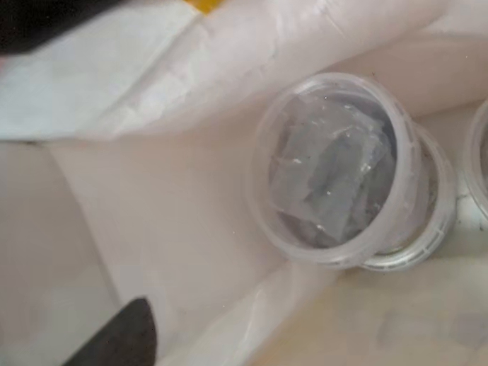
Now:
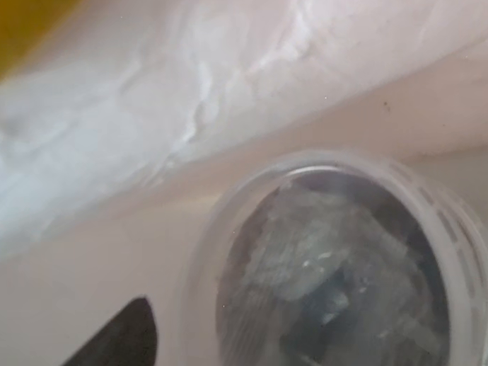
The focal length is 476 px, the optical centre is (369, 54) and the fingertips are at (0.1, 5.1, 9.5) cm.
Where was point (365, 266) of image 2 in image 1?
[354, 134]
